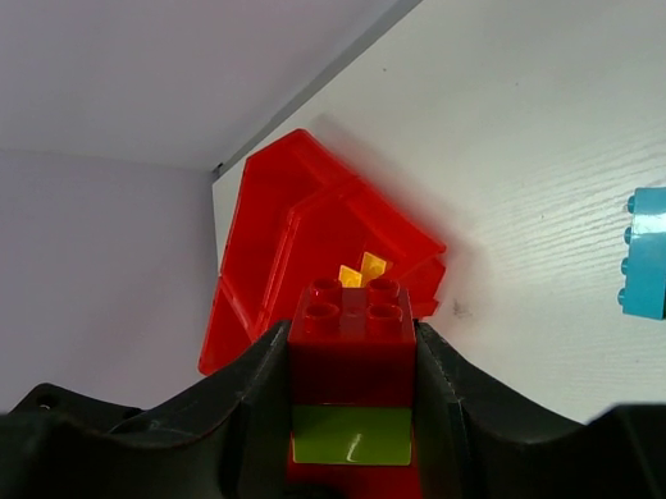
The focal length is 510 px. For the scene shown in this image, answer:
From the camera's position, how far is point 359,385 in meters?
0.12

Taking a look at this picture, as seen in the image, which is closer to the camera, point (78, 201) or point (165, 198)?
point (78, 201)

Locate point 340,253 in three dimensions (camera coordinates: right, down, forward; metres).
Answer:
(0.007, 0.004, 0.464)

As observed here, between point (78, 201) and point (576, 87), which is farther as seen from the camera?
point (78, 201)

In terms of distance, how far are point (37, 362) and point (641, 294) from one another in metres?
0.70

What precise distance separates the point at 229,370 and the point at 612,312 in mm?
253

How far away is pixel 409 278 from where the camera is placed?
36.5 centimetres

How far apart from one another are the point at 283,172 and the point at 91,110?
0.28 metres

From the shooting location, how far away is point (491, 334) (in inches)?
13.86

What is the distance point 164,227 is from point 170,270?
70 mm

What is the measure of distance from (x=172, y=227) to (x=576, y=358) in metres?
0.66

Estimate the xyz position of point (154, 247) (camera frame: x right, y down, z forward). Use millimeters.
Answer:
(-274, -3, 786)

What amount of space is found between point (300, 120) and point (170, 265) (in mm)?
346

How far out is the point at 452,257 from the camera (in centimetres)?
38.5

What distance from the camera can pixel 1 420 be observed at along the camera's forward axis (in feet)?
0.11

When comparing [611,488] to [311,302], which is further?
[311,302]

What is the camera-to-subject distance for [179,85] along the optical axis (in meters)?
0.59

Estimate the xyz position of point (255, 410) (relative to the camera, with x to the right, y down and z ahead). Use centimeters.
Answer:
(-1.3, 2.8, 8.8)

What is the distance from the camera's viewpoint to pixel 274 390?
0.351 ft

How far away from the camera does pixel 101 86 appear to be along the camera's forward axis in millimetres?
571

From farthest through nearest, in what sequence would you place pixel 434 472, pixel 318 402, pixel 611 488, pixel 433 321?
pixel 433 321 → pixel 318 402 → pixel 434 472 → pixel 611 488

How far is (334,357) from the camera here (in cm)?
12.3

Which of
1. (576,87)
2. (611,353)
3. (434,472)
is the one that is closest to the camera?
(434,472)
